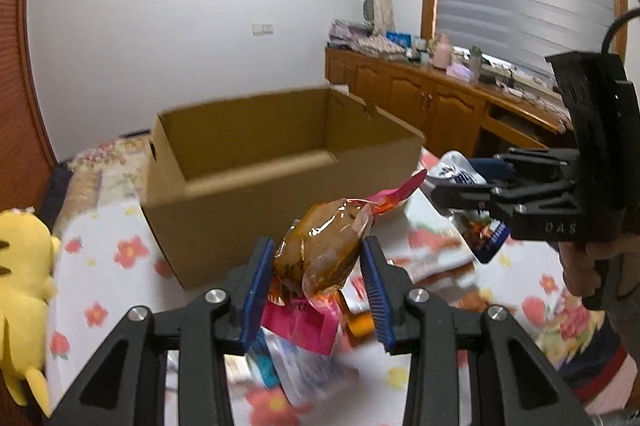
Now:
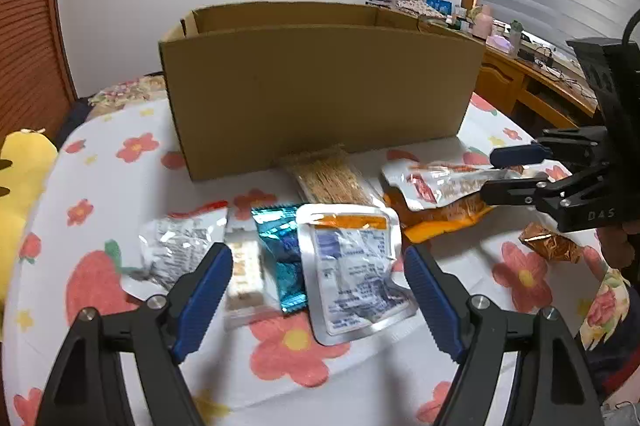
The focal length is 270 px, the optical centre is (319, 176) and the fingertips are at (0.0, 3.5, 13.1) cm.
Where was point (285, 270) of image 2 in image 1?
[263, 362]
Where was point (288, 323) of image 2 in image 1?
[271, 394]
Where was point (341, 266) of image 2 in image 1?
[299, 359]
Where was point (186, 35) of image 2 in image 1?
[160, 172]
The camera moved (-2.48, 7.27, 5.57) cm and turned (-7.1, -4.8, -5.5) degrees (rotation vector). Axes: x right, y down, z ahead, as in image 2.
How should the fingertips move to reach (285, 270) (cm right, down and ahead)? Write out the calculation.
Same point in image 1: (263, 362)
Lens distortion: too large to triangulate
Estimated depth ≈ 15.1 cm
Right of the camera ≈ -2.0 cm
Down from the camera ≈ 5.5 cm
Offset = (right, down, depth) - fingertips = (-2.0, 5.5, 15.1) - (0.0, 3.5, 13.1) = (-2.0, 2.0, 2.0) cm
Between the fingers? no
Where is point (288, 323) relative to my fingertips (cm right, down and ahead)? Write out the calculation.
Same point in image 1: (271, 394)
Lens distortion: too large to triangulate
Estimated depth ≈ 13.4 cm
Right of the camera ≈ -1.7 cm
Down from the camera ≈ 8.3 cm
Offset = (right, down, depth) - fingertips = (-1.7, 8.3, 13.4) - (0.0, 3.5, 13.1) = (-1.7, 4.8, 0.3) cm
Between the fingers? no
